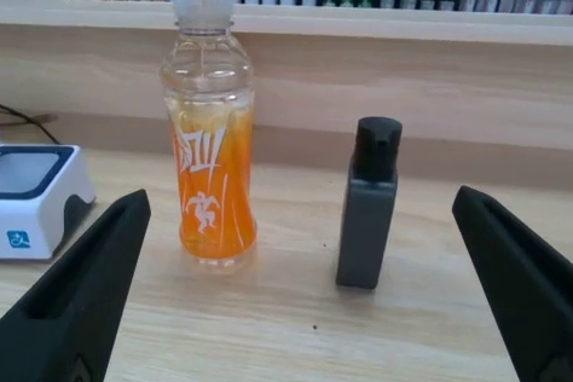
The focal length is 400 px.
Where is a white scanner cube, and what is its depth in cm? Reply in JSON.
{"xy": [9, 213], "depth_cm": 33.4}
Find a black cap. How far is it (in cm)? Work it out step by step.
Pixel: (377, 143)
Endpoints: (371, 180), (381, 117)
Apparent size = sqrt((381 - 371)**2 + (180 - 117)**2) = 64 px
Actual size ~ 4.2 cm
Distance from the camera = focal length * actual size / apparent size = 400 * 4.2 / 64 = 26.2 cm
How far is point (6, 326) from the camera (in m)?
0.07
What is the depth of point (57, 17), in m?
0.51
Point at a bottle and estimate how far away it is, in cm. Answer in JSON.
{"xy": [206, 68], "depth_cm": 25.0}
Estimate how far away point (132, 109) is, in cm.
67.4
